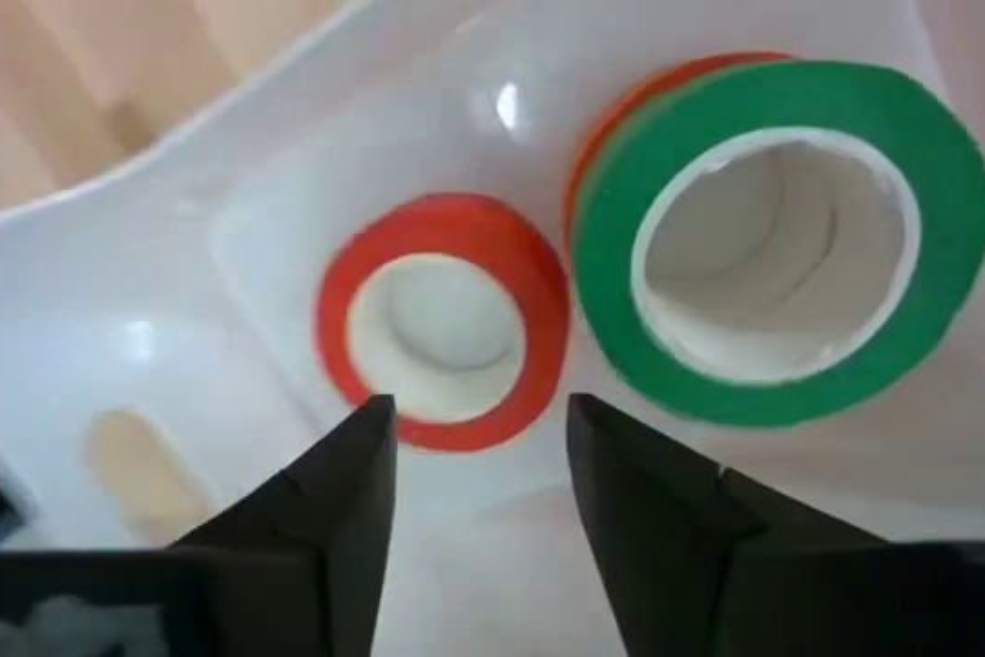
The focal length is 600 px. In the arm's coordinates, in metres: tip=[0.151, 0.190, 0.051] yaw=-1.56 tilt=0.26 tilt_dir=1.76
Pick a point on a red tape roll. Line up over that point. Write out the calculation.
Red tape roll: at (442, 320)
Spot straight below the gripper: (524, 337)
Offset right in the image ~ -0.024 m
Offset up in the image ~ -0.004 m
Image right, in the arm's axes = (cos(yaw), sin(yaw)) = (cos(-1.56), sin(-1.56)) = (0.011, -1.000)
Image up, in the arm's axes = (-sin(yaw), cos(yaw)) = (1.000, 0.011)
Move = offset right * image right + offset up * image up = -0.024 * (0.011, -1.000) + (-0.004) * (1.000, 0.011) = (-0.004, 0.024) m
New position = tip + move = (0.151, 0.190) + (-0.004, 0.024) = (0.147, 0.214) m
Distance to move = sqrt((-0.004)**2 + 0.024**2) = 0.024 m
Already lined up (within 0.02 m)? 0.024 >= 0.02, so no
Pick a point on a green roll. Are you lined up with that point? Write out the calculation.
Green roll: at (770, 238)
Spot straight below the gripper: (524, 337)
Offset right in the image ~ 0.054 m
Offset up in the image ~ 0.024 m
Image right, in the arm's axes = (cos(yaw), sin(yaw)) = (cos(-1.56), sin(-1.56)) = (0.011, -1.000)
Image up, in the arm's axes = (-sin(yaw), cos(yaw)) = (1.000, 0.011)
Move = offset right * image right + offset up * image up = 0.054 * (0.011, -1.000) + 0.024 * (1.000, 0.011) = (0.025, -0.054) m
New position = tip + move = (0.151, 0.190) + (0.025, -0.054) = (0.176, 0.136) m
Distance to move = sqrt(0.025**2 + (-0.054)**2) = 0.060 m
Lined up (within 0.02 m)? 0.060 >= 0.02, so no
